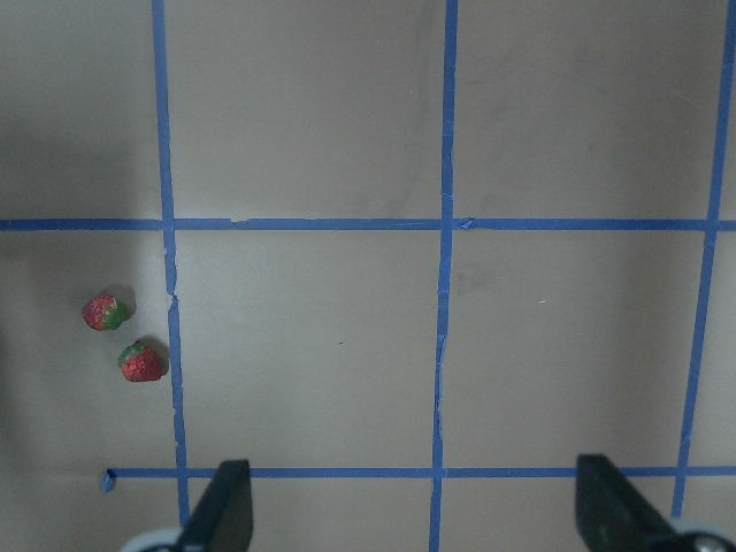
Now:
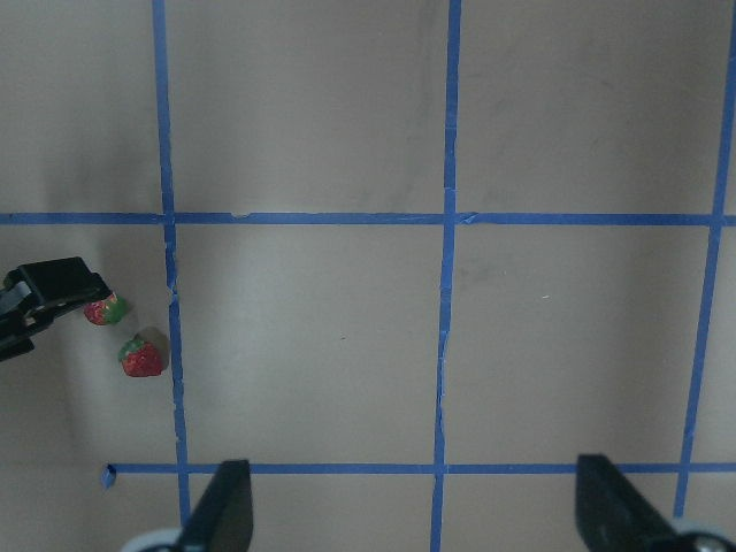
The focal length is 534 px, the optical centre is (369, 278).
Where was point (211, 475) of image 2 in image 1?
[210, 478]
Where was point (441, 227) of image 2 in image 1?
[438, 232]
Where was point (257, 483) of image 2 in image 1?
[256, 487]
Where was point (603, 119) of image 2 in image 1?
[598, 125]
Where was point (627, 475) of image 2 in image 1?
[626, 477]
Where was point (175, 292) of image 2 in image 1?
[174, 297]
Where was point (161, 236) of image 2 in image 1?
[161, 242]
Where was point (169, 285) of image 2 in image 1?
[169, 291]
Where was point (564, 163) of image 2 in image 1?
[560, 169]
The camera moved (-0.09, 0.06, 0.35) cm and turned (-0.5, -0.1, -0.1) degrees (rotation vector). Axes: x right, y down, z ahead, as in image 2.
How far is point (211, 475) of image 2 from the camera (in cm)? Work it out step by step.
Match in image 1: (210, 478)
Lens distortion: small
Without the rotation = (210, 478) rotated by (0.5, 0.1, 0.1) degrees = (211, 472)
Shift in y = 472 - 475 = -3 px, too small to triangulate
Estimated depth: about 50.6 cm
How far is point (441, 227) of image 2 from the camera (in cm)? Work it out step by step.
Match in image 1: (438, 232)
Lens distortion: small
Without the rotation = (438, 232) rotated by (0.5, 0.1, 0.1) degrees = (439, 227)
Shift in x = 439 - 441 = -2 px, too small to triangulate
Estimated depth: about 46.8 cm
